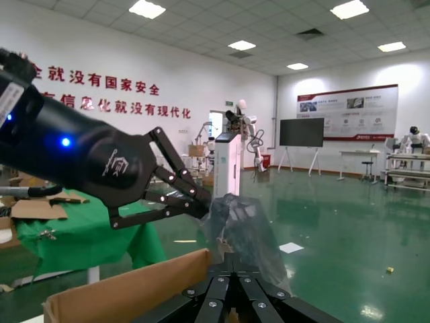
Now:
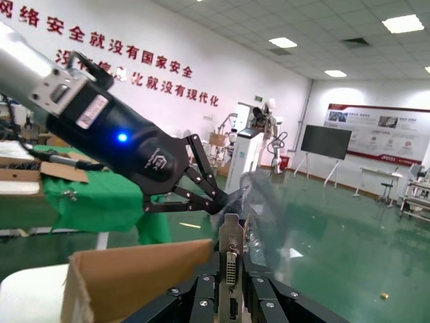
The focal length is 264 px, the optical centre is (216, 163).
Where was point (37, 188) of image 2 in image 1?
[10, 234]
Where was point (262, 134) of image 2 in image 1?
[239, 136]
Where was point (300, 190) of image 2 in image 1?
[287, 184]
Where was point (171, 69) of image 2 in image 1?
[137, 90]
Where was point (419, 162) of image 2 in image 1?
[392, 135]
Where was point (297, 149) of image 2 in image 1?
[276, 145]
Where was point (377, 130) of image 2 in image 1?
[347, 113]
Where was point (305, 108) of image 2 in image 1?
[276, 104]
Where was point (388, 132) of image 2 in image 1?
[358, 113]
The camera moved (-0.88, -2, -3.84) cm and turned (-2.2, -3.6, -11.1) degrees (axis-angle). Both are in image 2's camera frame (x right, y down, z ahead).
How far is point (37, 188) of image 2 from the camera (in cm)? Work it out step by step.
Same point in image 1: (10, 234)
Lens distortion: small
With the camera's turn undone = (10, 234) rotated by (2.2, 3.6, 11.1) degrees = (28, 183)
Parallax in x = 28 − 37 = -9 px, too small to triangulate
Depth by eye ≈ 104.9 cm
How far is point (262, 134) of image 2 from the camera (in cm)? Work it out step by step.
Same point in image 1: (239, 136)
Lens distortion: small
With the camera's turn undone = (239, 136) rotated by (2.2, 3.6, 11.1) degrees = (262, 132)
Parallax in y = 132 − 134 = -2 px, too small to triangulate
Depth by eye ≈ 348.3 cm
